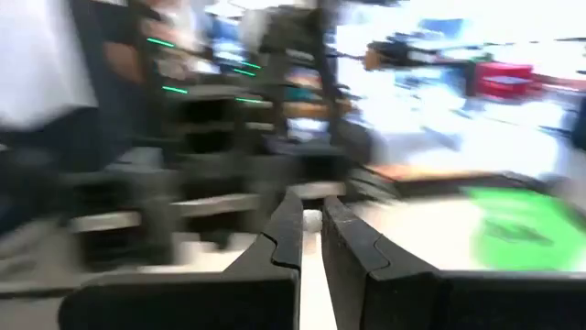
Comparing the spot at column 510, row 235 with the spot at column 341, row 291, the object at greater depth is the spot at column 510, row 235.
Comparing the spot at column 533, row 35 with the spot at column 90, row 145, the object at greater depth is the spot at column 533, row 35.
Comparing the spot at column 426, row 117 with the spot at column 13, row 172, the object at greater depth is the spot at column 426, row 117.
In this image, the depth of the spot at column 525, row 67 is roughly 3.5 m.
